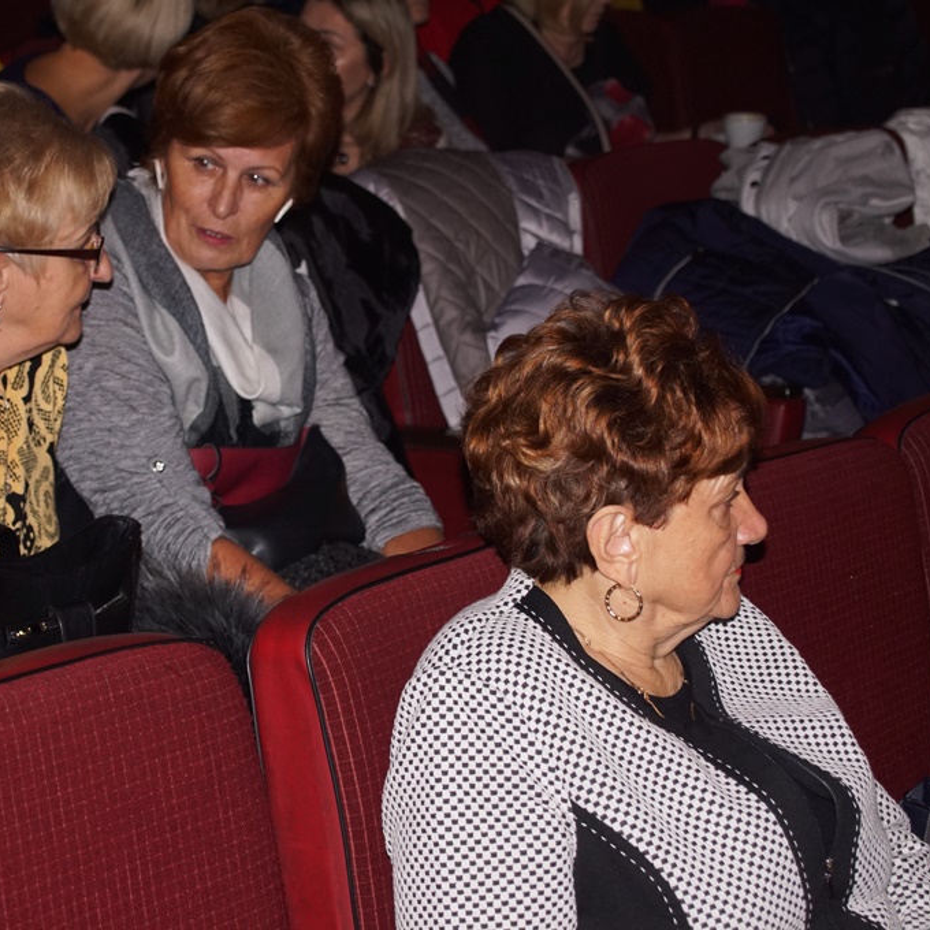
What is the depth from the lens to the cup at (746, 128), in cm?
460.0
